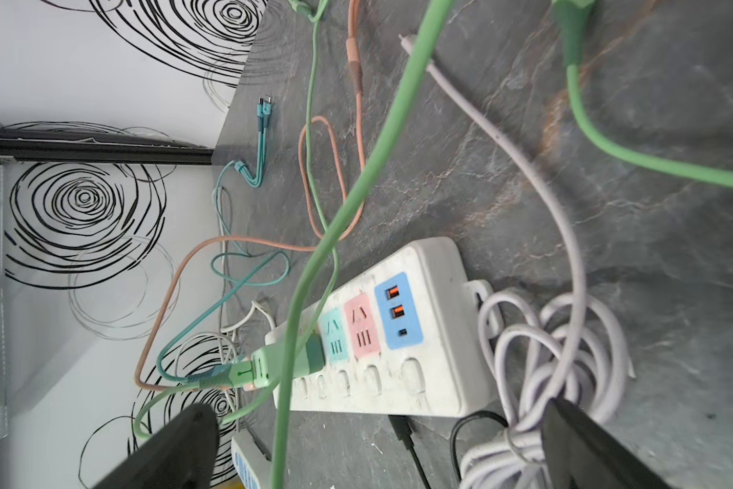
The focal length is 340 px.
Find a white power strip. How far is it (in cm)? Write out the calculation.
Location: (404, 363)
Edges: (393, 413), (400, 249)
Size in the image = √((400 - 393)² + (413 - 249)²) = 164 px
Physical size ≈ 8.9 cm
Depth = focal length · physical size / size in the image = 340 · 8.9 / 164 = 18.5 cm
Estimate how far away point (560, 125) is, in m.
0.14
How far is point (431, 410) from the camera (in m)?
0.17
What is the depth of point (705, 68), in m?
0.10
